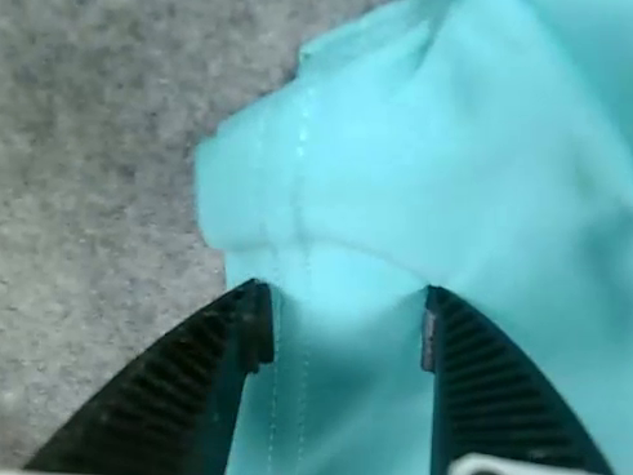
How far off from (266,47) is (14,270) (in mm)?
82

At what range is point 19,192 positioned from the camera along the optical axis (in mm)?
122

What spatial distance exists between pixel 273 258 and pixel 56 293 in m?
0.056

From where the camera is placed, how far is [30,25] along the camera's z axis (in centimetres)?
10.1

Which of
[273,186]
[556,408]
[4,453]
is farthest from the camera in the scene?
[4,453]

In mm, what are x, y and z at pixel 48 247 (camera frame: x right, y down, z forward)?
(-60, 2, 129)

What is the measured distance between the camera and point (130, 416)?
91mm

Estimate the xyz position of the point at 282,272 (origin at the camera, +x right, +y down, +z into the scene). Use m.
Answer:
(-0.007, 0.007, 0.121)

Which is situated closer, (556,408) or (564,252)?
(556,408)

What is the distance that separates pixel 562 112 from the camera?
0.313 ft

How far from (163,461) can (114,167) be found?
58mm

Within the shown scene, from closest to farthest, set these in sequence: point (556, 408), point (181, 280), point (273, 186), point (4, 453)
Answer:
point (556, 408) < point (273, 186) < point (181, 280) < point (4, 453)

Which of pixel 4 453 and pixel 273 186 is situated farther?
pixel 4 453

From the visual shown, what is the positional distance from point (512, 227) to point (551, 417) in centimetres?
3.5

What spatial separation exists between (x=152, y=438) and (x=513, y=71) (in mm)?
79

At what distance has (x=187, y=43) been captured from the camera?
0.099 metres

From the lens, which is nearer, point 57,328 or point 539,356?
point 539,356

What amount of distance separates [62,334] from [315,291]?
67 millimetres

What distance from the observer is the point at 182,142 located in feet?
0.361

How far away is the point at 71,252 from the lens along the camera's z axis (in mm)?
129

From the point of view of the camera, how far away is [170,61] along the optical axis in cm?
10.2

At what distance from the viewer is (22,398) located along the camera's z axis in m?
0.160

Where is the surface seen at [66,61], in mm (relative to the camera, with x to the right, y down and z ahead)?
(-45, -32, 104)
